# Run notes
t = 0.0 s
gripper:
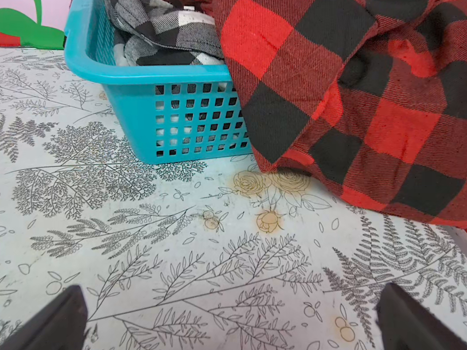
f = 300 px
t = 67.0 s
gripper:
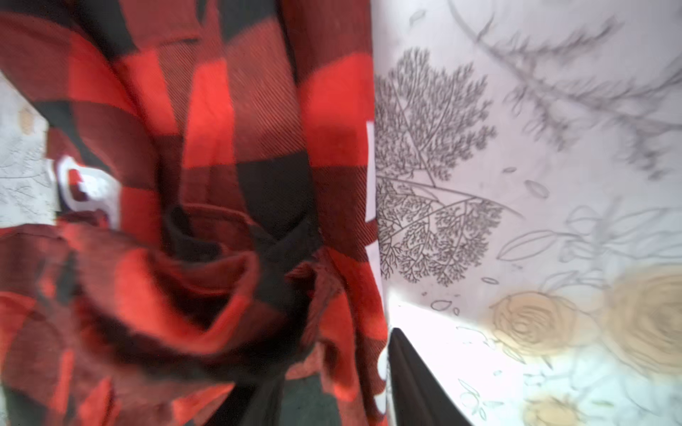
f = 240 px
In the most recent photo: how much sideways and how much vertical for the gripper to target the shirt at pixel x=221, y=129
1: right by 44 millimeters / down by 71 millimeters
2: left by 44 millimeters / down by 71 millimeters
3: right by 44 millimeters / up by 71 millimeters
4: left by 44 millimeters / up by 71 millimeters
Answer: 4
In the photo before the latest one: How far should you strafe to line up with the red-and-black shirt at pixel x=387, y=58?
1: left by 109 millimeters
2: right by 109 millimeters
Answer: 2
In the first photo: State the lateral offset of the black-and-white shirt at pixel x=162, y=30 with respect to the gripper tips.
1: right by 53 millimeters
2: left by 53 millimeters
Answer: 2
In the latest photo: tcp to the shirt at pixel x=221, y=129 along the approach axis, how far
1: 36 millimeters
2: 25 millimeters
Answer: 1
